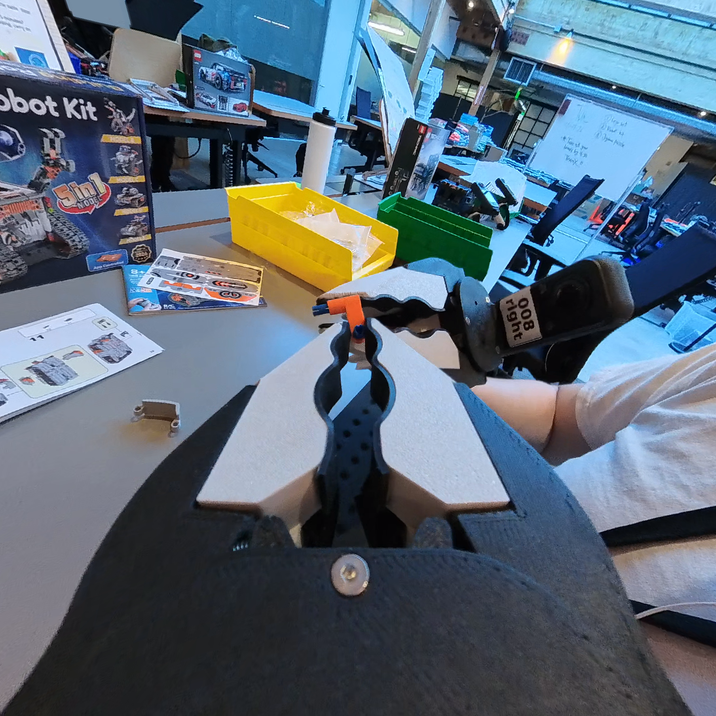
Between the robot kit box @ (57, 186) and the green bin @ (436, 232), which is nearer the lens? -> The robot kit box.
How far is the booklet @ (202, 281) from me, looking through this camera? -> 51.7 centimetres.
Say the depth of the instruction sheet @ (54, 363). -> 33.6 centimetres.
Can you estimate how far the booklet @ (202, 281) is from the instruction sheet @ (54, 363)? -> 23.3 centimetres.
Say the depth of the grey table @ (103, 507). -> 25.9 centimetres.
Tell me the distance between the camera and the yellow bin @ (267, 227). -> 58.2 centimetres.
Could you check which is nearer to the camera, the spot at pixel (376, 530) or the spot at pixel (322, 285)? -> The spot at pixel (376, 530).
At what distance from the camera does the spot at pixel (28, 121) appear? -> 32.3 centimetres.
